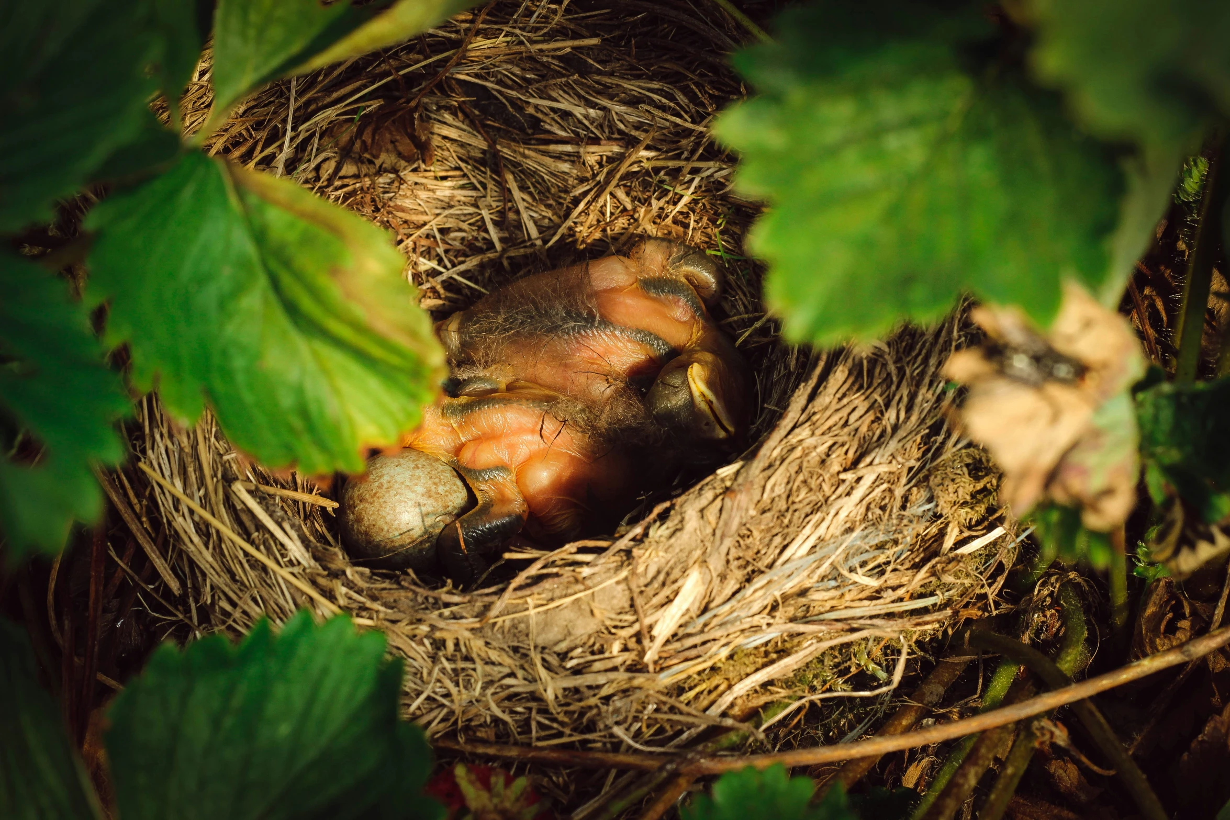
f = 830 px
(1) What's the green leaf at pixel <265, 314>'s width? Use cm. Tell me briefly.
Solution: 4.8 cm
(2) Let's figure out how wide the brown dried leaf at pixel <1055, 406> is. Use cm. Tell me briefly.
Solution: Around 3.8 cm across.
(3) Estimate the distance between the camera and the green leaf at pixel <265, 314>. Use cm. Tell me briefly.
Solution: 15.3 cm.
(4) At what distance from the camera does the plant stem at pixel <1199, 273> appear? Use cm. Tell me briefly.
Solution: Roughly 17.2 cm from the viewpoint.
